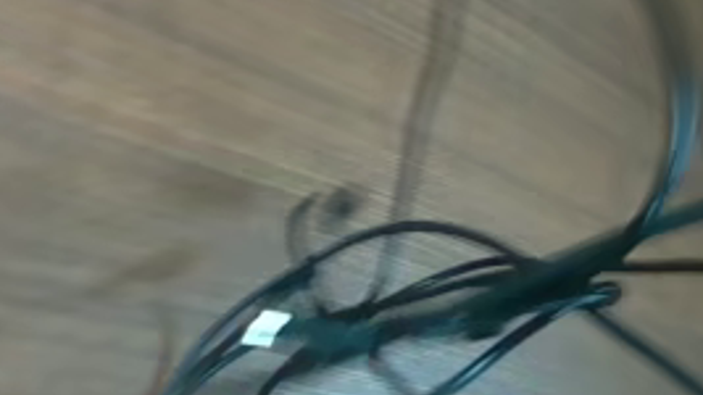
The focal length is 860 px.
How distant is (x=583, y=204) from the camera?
558mm

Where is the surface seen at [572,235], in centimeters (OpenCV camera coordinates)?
(14.3, 2.5, 54.9)

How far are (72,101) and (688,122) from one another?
467mm

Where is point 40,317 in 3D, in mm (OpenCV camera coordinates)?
(-124, 48, 341)

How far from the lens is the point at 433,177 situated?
0.481 metres

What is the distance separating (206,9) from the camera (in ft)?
1.341

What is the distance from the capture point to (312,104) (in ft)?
1.437

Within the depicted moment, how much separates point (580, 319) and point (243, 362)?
0.248 metres

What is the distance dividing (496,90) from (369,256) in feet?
0.471

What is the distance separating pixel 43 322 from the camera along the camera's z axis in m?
0.341

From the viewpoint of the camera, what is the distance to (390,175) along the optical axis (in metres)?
0.462

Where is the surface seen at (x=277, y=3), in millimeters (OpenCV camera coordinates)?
(-36, -94, 433)

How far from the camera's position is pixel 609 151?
58.4 cm

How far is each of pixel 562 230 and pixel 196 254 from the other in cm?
25.7

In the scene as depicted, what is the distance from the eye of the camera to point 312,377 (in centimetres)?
41.5

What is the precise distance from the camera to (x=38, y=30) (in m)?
0.359

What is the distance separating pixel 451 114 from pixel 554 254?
0.381 ft

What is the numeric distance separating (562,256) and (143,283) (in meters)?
0.281
